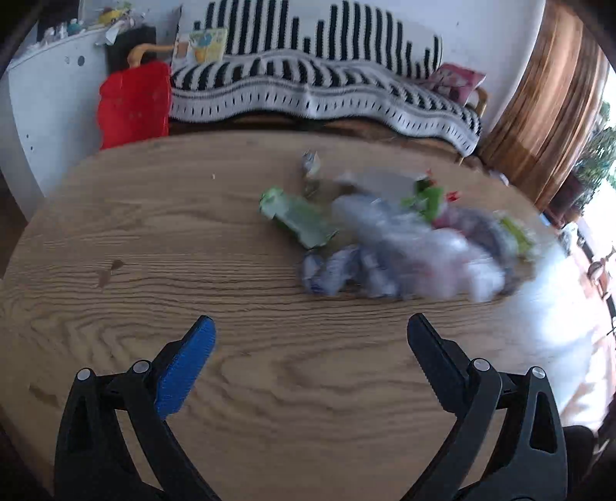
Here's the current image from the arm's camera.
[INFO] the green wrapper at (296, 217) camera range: 23 centimetres.
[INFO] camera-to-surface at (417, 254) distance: 18 centimetres.
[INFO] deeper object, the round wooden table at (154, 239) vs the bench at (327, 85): The bench.
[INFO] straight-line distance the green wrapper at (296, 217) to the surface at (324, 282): 7 centimetres.
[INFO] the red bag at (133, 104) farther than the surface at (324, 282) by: 37 centimetres.
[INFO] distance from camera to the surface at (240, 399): 15 centimetres.
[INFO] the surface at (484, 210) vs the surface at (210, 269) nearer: The surface at (210, 269).
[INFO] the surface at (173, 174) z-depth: 29 centimetres.
